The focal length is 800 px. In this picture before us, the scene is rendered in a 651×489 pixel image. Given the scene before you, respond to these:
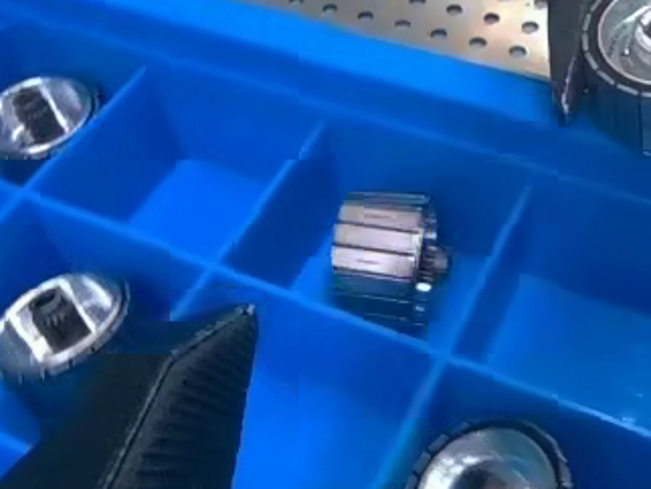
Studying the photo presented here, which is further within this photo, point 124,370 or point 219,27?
point 219,27

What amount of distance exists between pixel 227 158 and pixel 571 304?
0.341 ft

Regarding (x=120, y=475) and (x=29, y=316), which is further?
(x=29, y=316)

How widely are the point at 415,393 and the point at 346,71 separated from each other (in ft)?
0.25

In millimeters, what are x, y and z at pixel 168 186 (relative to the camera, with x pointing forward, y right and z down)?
(232, -43, -16)

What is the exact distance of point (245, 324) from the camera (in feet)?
0.33

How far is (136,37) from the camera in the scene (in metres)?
0.22

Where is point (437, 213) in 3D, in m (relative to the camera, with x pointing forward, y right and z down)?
(0.198, 0.029, -0.008)

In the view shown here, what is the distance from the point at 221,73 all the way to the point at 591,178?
0.10 m

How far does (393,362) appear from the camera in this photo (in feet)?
0.54

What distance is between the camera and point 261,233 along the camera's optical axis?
0.19 meters

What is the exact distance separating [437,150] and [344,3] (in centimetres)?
14.6

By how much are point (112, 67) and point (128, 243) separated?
6.5 centimetres

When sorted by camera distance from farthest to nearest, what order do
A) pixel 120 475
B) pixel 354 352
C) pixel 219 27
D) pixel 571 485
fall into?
pixel 219 27, pixel 354 352, pixel 571 485, pixel 120 475

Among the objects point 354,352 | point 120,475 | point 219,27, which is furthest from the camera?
point 219,27

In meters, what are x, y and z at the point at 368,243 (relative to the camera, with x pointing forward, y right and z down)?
(0.177, 0.010, 0.000)

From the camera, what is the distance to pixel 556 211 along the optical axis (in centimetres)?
17.9

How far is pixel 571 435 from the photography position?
151 millimetres

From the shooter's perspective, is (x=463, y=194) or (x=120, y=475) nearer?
(x=120, y=475)

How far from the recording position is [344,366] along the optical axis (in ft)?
0.57

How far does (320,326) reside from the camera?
0.17m

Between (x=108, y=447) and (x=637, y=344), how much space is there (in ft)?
0.46

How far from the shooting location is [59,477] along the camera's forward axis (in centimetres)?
6.7
